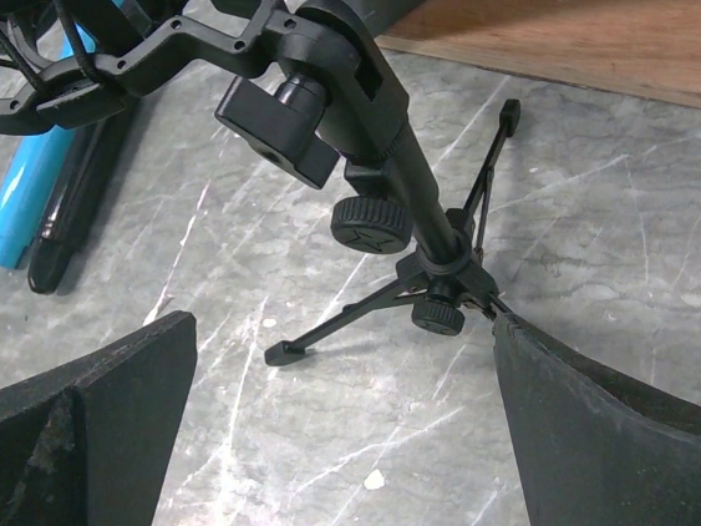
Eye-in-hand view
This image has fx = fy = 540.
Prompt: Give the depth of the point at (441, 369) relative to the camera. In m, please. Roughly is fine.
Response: Roughly 0.27 m

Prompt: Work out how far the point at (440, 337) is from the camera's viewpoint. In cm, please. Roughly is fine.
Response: Roughly 28 cm

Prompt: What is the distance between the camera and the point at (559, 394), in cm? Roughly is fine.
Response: Roughly 10 cm

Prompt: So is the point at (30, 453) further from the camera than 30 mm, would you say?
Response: Yes

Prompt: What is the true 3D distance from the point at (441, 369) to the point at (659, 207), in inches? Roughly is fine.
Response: Roughly 5 in

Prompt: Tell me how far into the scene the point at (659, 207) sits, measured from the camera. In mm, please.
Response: Roughly 261 mm

